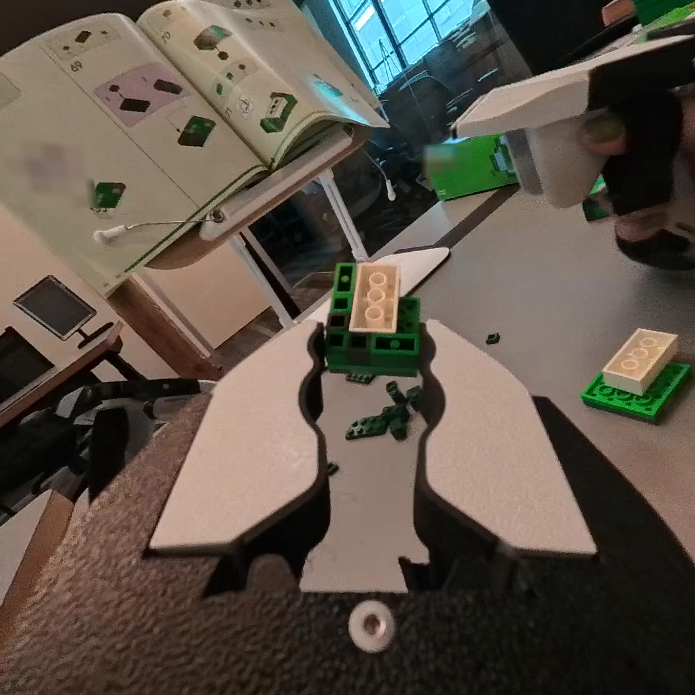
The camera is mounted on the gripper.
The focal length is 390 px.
real distance point (30, 472) to point (13, 78):
211.5 cm
point (564, 44) camera range:
120.7 cm
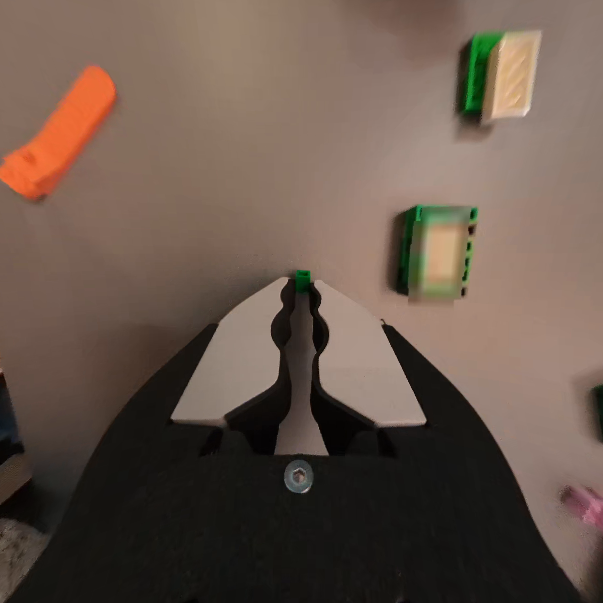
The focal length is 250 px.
real distance point (590, 295) to point (56, 432):
34.8 cm
point (56, 432) camera range:
16.1 cm
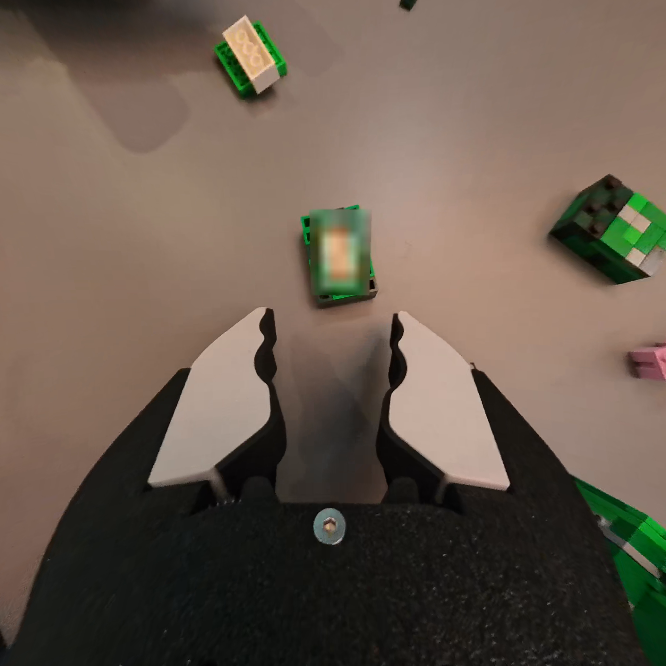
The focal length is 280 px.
real distance point (342, 367) to point (148, 160):
17.2 cm
point (148, 160) camera range:
17.0 cm
